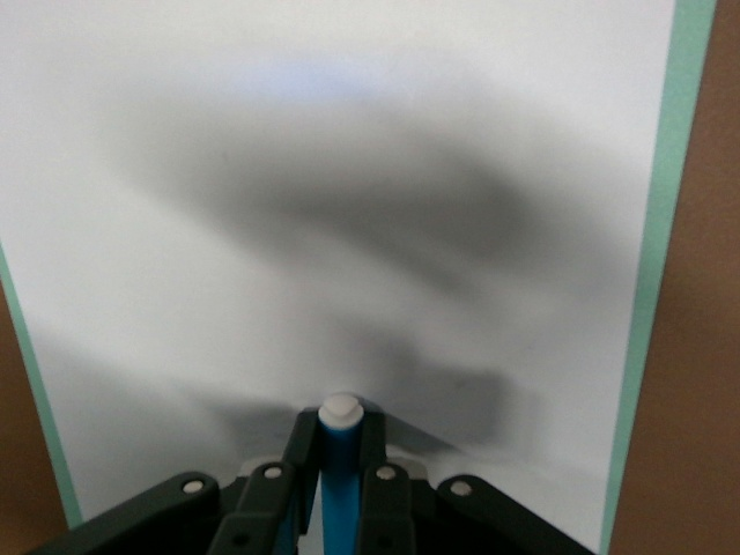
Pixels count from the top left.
How far does the camera sit from the blue marker in millimetres? Leave out the unit.
=> 165
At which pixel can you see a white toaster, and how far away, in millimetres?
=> Can't see any white toaster.
How far away from the viewer does the point at (505,316) sit in millimetres? Leave out the unit.
=> 143
What's farther from the viewpoint: the point at (552,513) or the point at (674,253)?
=> point at (552,513)
